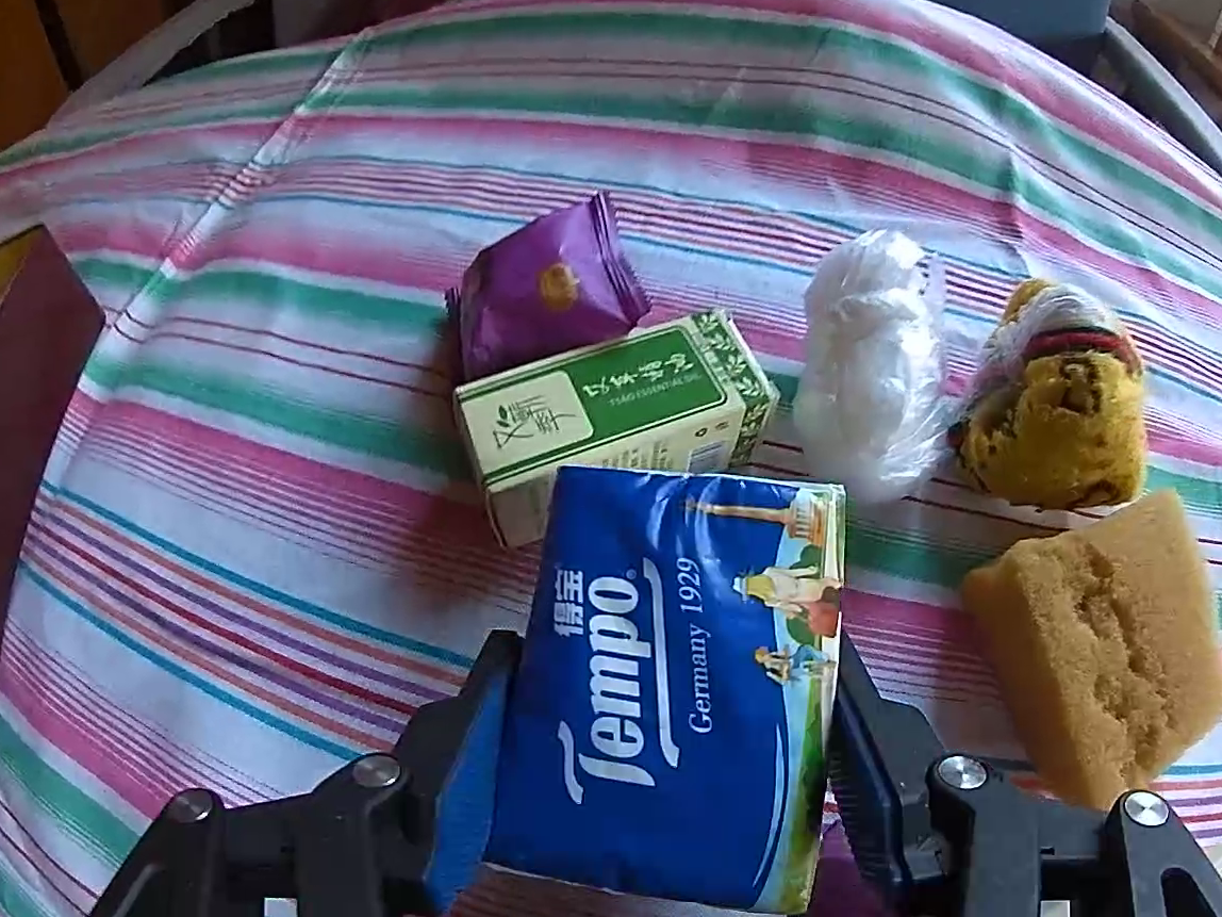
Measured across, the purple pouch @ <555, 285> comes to 4.8 cm.
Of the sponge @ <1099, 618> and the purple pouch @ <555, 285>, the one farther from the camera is the purple pouch.
